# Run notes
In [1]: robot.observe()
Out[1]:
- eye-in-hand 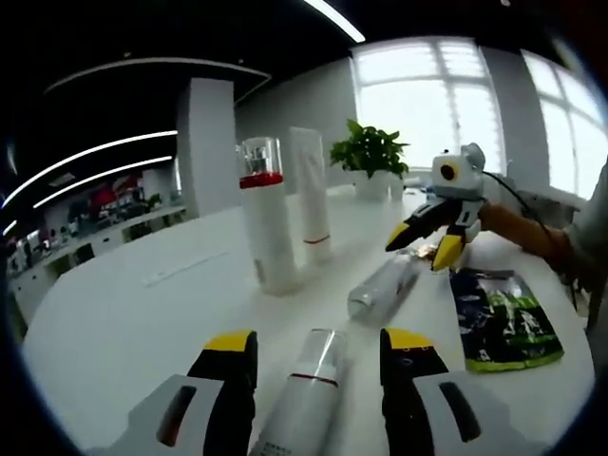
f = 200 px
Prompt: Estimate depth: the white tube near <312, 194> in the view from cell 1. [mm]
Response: 261mm

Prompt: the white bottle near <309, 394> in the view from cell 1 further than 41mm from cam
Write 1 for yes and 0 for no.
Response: 1

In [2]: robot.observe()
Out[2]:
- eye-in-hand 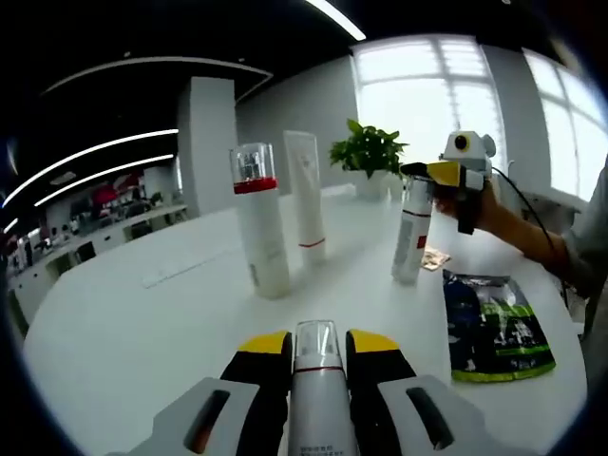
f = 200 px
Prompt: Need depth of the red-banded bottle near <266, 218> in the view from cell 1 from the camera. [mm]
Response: 191mm

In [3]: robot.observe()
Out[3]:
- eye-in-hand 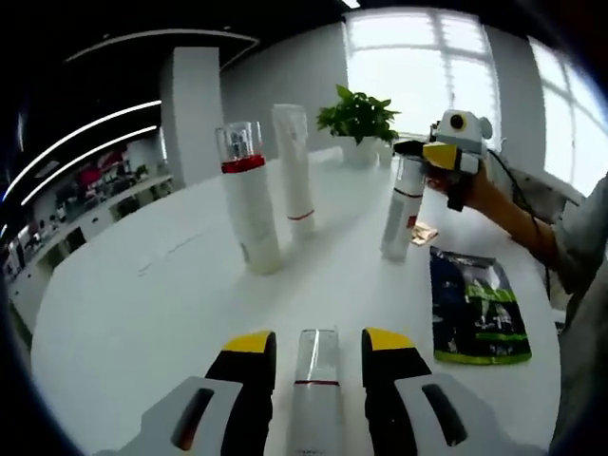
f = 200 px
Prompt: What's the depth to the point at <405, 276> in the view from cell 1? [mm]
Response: 195mm

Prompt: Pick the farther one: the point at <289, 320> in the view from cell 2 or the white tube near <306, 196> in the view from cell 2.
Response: the white tube near <306, 196> in the view from cell 2

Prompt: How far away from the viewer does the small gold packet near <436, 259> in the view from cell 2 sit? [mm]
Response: 266mm

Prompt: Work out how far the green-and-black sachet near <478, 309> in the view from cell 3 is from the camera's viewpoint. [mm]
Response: 141mm

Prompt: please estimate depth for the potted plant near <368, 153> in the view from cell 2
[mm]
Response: 793mm

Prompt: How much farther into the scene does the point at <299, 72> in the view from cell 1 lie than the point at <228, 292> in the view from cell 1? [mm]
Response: 2110mm

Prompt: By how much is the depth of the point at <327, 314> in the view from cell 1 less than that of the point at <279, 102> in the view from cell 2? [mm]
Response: 2562mm

